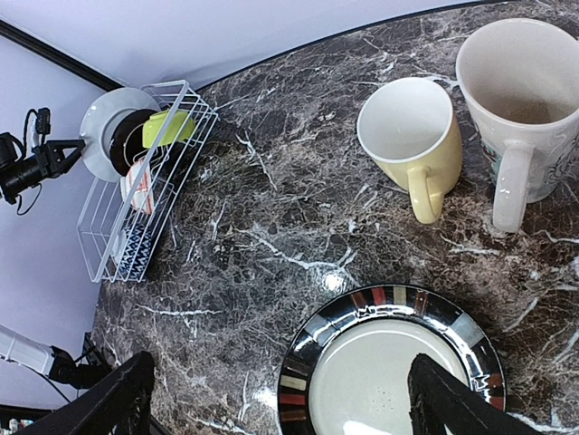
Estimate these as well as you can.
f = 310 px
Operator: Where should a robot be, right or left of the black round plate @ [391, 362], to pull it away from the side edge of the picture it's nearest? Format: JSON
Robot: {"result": "left"}
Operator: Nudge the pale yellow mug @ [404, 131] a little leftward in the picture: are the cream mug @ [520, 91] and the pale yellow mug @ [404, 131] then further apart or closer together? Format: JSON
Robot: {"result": "further apart"}
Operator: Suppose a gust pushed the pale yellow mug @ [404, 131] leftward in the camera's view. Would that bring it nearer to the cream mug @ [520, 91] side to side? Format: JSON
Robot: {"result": "no"}
